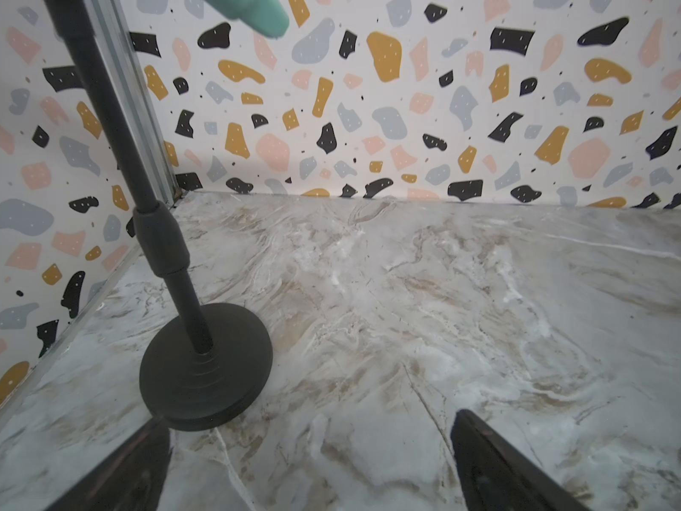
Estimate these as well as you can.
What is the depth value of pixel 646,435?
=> Looks like 9.5 in.
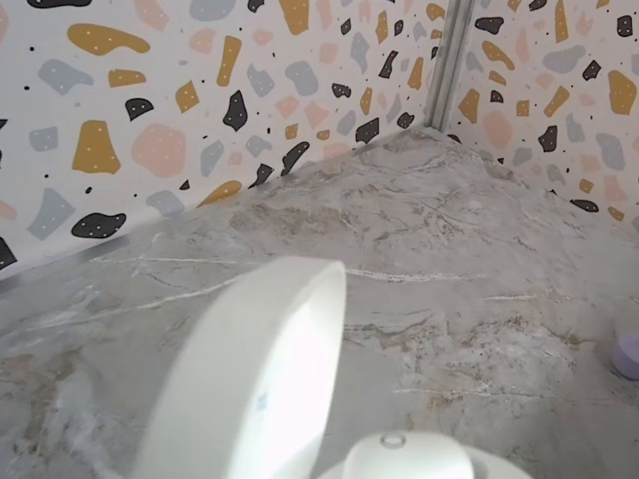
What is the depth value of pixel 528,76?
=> Looks like 30.0 in.
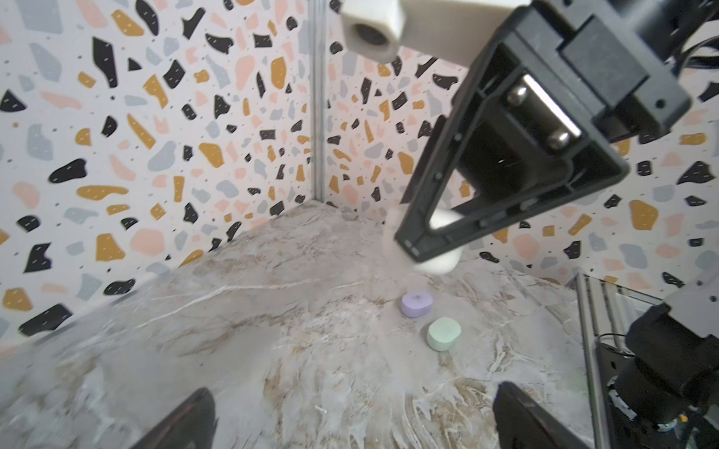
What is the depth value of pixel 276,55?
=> Looks like 26.8 in.
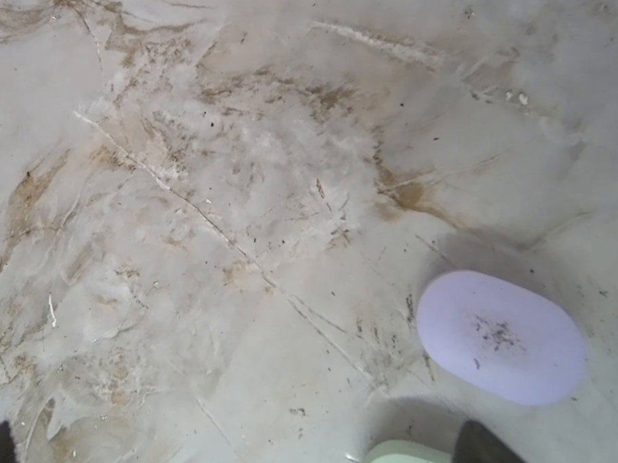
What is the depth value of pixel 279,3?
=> Looks like 9.7 in.
